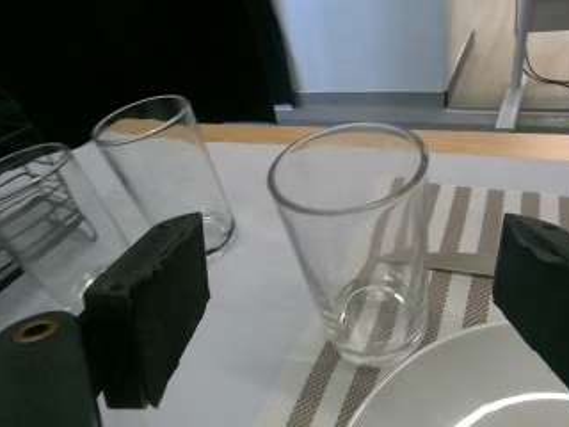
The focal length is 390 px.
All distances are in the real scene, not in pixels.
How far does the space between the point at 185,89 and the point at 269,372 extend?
4.873 feet

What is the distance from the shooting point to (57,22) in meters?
1.19

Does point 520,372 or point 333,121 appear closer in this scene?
point 520,372

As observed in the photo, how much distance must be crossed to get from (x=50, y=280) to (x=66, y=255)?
0.02 meters

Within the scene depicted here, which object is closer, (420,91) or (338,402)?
(338,402)

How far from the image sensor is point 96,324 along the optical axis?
6.7 cm

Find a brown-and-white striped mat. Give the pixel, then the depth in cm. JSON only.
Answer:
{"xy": [463, 285], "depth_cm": 21.8}

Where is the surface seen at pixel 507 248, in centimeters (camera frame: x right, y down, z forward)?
(5.2, 0.8, 8.6)

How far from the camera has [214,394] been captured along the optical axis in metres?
0.21

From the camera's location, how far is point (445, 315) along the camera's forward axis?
20.7cm

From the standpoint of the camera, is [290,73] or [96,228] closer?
[96,228]

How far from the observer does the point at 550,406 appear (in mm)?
156

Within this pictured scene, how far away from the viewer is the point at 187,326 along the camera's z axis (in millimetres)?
86

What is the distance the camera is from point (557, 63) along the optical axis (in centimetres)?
169.5

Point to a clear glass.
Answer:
(358, 241)

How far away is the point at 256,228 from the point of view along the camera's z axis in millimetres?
309

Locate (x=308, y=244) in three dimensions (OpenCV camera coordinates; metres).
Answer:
(0.009, 0.012, 0.145)

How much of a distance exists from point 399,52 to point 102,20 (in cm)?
112.4

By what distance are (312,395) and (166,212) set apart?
5.78 inches
